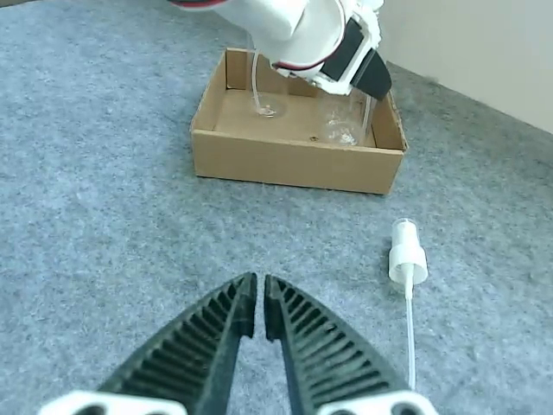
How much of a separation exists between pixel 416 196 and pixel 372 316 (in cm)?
12.2

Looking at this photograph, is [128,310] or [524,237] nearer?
[128,310]

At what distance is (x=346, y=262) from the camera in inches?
10.07

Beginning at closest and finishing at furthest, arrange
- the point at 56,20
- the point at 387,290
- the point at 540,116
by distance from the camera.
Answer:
the point at 387,290 → the point at 540,116 → the point at 56,20

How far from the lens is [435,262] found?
0.26 meters

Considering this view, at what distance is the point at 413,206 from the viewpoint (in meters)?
0.30

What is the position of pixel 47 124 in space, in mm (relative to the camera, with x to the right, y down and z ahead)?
(-204, -70, 332)

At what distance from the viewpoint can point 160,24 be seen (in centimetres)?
51.7

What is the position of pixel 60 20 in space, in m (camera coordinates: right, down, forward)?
(-0.288, -0.239, 0.495)

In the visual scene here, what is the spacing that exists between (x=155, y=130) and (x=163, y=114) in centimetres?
2.8

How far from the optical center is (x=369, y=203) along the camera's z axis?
0.30 metres

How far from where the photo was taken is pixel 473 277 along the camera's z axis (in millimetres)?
256

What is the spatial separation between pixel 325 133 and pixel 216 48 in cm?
21.1

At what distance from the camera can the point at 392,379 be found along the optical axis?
83mm

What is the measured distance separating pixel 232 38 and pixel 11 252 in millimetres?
378

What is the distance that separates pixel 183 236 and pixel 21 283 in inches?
3.67

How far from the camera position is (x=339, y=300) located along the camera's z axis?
23.4cm

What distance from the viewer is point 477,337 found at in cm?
22.5

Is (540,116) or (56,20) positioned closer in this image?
(540,116)

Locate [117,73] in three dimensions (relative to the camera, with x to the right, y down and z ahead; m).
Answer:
(-0.176, -0.140, 0.407)

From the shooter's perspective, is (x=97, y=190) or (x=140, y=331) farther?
(x=97, y=190)

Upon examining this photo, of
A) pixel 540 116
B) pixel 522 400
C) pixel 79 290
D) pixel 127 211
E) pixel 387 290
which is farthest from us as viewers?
pixel 540 116

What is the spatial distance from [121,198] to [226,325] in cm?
20.8
